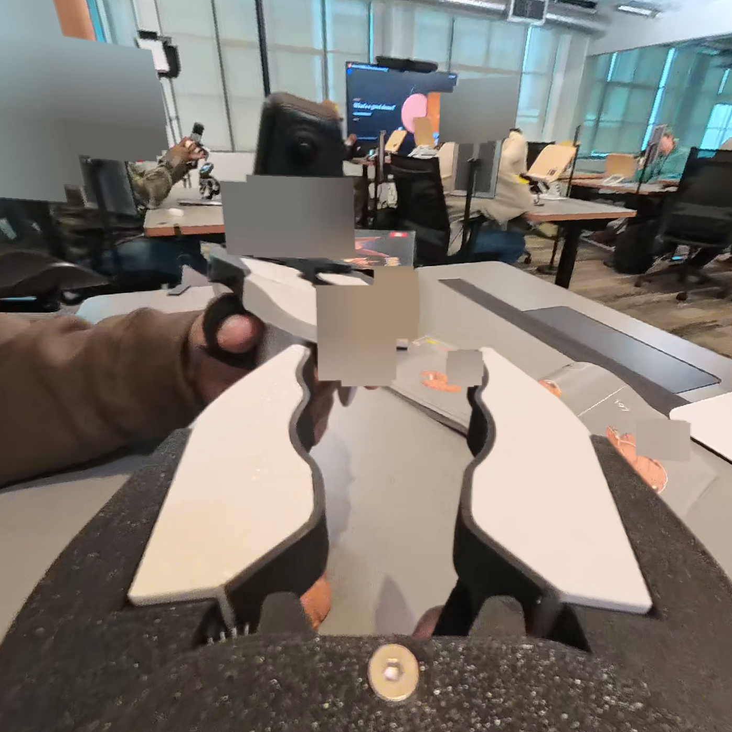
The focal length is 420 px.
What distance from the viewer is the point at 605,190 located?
425.8cm

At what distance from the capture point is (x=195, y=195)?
2.268 m

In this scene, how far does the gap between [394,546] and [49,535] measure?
22.1 centimetres

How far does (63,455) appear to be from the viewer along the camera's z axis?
317mm

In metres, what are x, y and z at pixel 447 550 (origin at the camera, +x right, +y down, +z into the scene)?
(0.054, 0.118, 0.264)

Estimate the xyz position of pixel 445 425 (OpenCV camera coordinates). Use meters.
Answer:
(0.076, 0.055, 0.381)

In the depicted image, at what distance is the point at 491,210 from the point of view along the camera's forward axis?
2230 millimetres

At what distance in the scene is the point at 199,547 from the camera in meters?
0.069

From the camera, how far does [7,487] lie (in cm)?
32.2

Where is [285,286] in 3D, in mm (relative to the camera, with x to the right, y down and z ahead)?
(-30, -32, 172)

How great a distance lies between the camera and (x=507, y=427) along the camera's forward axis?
9.2 centimetres

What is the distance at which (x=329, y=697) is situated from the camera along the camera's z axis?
0.154 feet

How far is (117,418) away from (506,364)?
0.289 m

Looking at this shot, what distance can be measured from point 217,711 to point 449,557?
0.783 feet

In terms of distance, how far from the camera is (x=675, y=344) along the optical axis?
0.532 metres

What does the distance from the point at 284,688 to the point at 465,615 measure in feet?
0.702

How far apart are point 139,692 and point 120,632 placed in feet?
0.039
